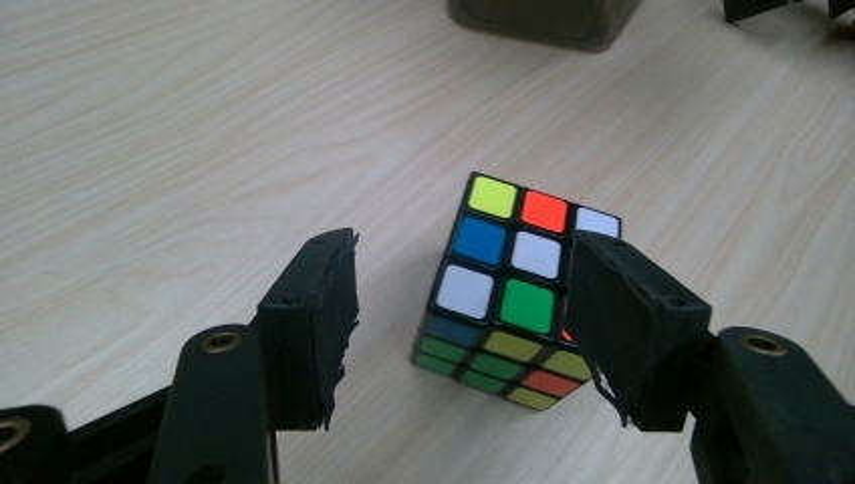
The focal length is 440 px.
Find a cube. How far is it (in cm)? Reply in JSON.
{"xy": [495, 337], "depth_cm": 13.4}
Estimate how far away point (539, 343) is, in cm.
12.1
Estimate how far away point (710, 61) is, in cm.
32.7
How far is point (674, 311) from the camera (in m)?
0.069
